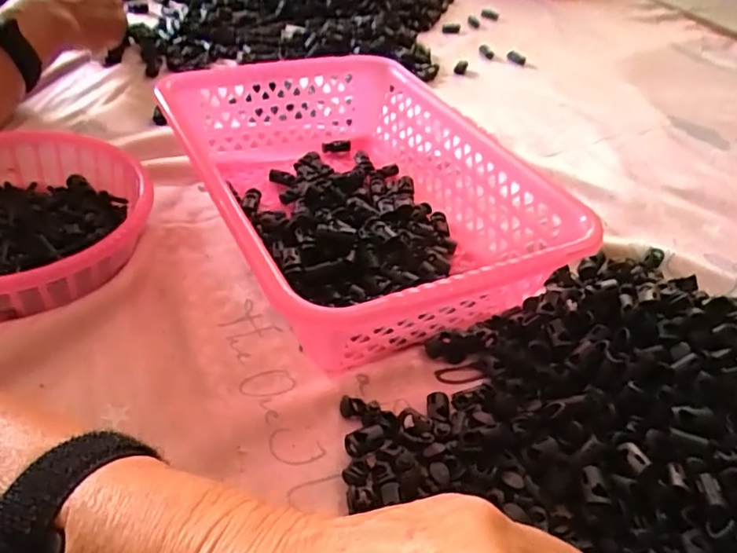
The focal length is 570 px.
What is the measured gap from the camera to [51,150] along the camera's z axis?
428 mm

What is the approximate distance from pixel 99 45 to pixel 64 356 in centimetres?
40.1

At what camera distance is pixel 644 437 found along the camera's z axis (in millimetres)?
302

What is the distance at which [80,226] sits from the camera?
0.388 metres

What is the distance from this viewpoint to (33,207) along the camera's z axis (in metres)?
0.390

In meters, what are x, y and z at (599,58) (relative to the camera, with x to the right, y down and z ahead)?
(0.312, -0.295, 0.778)

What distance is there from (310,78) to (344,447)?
0.341 metres

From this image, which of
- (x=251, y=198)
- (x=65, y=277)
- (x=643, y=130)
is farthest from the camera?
(x=643, y=130)

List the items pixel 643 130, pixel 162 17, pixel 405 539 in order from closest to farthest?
pixel 405 539, pixel 643 130, pixel 162 17

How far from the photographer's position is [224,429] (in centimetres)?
31.2

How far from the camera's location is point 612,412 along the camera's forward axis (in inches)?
12.35

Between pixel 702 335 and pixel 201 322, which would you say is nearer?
pixel 702 335

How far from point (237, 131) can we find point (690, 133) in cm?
50.4

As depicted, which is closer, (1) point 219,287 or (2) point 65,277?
(2) point 65,277

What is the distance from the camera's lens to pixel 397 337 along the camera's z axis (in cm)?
34.3

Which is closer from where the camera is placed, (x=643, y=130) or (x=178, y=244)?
(x=178, y=244)

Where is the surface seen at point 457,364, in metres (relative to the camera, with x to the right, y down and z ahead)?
(0.056, 0.055, 0.359)

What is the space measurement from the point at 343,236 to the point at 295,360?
0.100 m

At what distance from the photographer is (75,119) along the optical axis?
535 millimetres

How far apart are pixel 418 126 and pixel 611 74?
389 mm

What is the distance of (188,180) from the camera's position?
18.64 inches

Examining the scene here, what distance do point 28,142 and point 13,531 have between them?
33.8 cm

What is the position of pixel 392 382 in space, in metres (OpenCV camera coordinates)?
(0.014, 0.063, 0.342)
